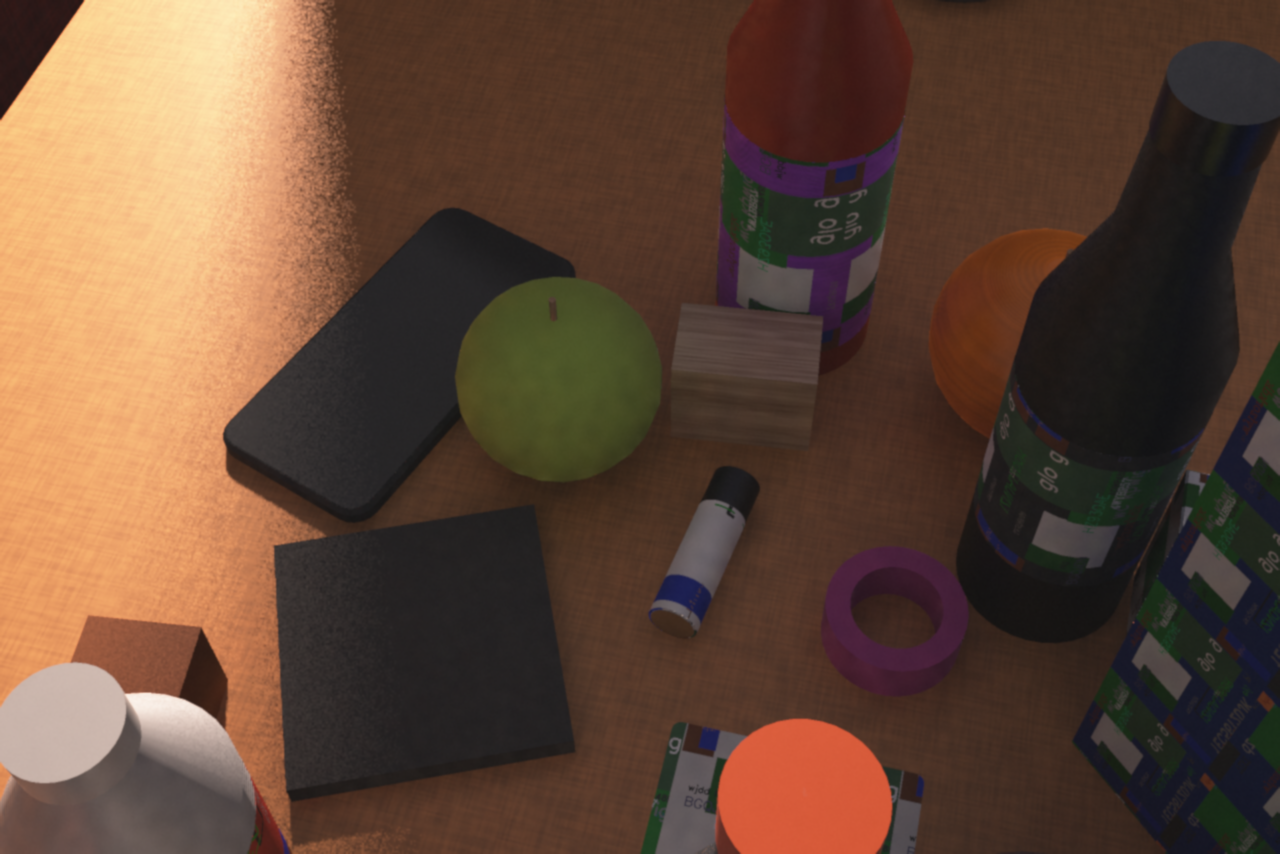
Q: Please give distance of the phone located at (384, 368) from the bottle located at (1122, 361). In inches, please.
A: 11.7
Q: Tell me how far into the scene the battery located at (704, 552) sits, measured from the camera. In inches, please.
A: 21.4
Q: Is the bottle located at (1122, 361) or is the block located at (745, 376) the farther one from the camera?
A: block
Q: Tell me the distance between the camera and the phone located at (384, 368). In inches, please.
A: 23.8
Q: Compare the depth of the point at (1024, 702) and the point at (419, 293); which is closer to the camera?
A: point at (1024, 702)
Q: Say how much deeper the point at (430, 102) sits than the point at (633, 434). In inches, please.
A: 6.1
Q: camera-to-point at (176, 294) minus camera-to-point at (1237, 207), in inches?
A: 9.9
